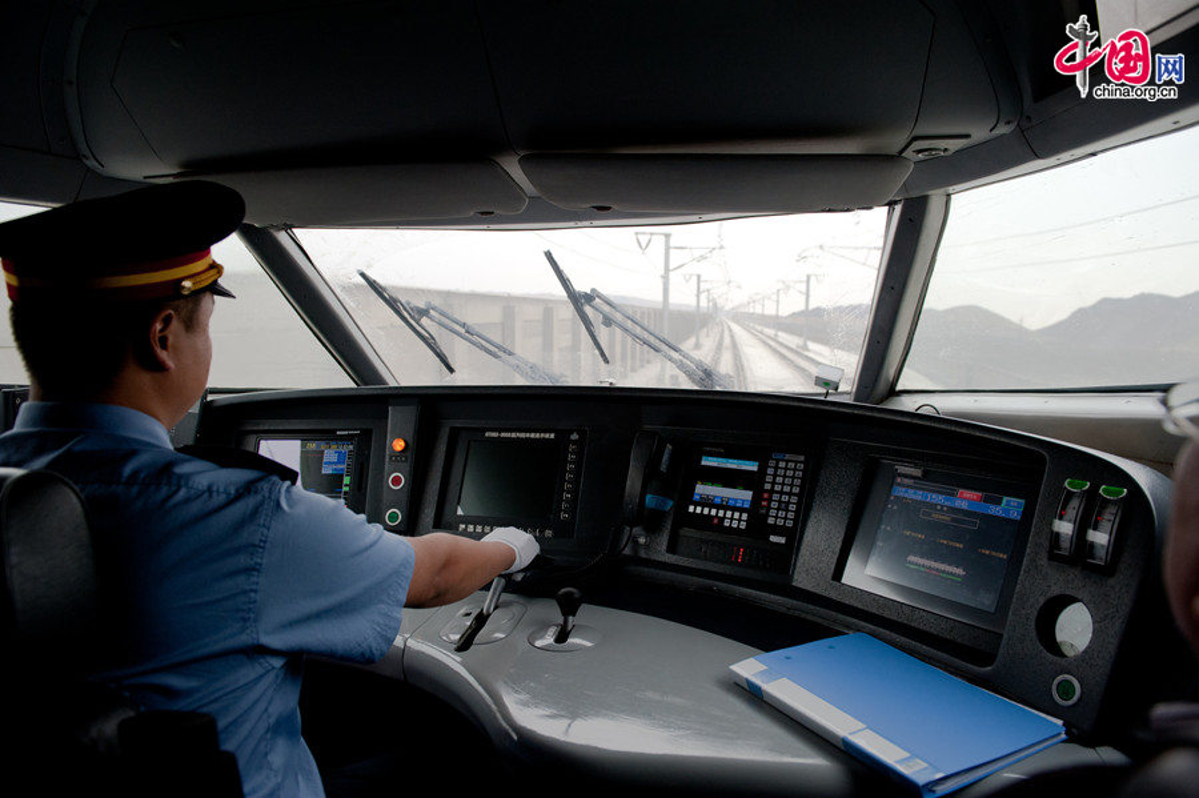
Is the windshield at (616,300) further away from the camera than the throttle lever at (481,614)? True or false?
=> True.
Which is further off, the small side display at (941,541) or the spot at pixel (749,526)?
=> The spot at pixel (749,526).
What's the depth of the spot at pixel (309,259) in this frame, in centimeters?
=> 197.4 centimeters.
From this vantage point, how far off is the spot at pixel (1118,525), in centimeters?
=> 84.7 centimeters.
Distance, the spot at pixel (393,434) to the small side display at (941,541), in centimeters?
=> 106.7 centimeters.
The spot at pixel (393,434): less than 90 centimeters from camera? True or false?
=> False.
